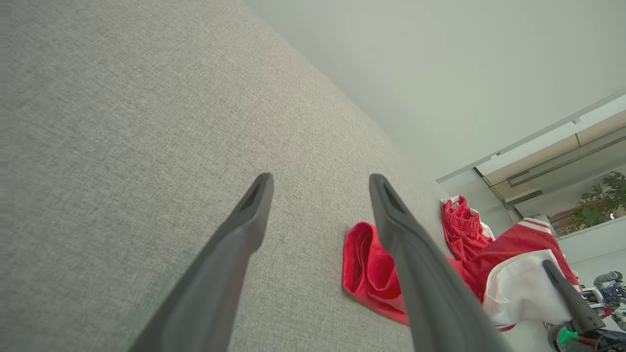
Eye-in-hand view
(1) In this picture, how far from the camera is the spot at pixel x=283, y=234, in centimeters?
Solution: ~18.8 cm.
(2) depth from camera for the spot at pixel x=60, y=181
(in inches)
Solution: ~4.6 in.
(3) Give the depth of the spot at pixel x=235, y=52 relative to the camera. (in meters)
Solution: ~0.249 m.
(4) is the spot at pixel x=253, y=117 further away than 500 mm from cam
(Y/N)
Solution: N.
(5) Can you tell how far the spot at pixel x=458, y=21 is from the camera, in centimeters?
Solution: ~56.8 cm.
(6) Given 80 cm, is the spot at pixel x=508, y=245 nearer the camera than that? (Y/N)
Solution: Y.
